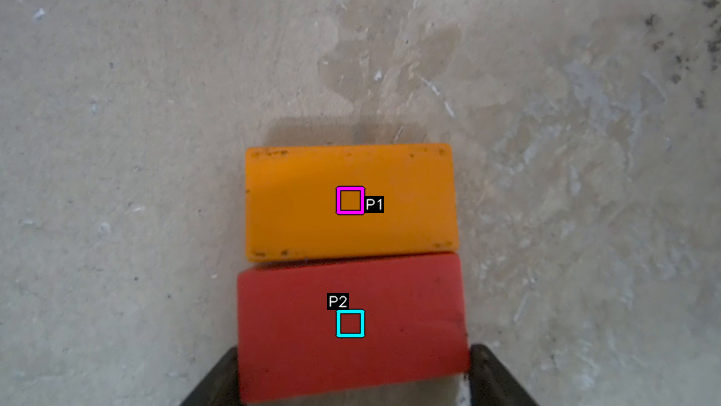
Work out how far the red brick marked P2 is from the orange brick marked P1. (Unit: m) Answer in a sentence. They're about 0.030 meters apart.
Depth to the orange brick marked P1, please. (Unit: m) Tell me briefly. 0.092 meters from the camera.
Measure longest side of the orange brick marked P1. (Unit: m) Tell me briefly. 0.057 meters.
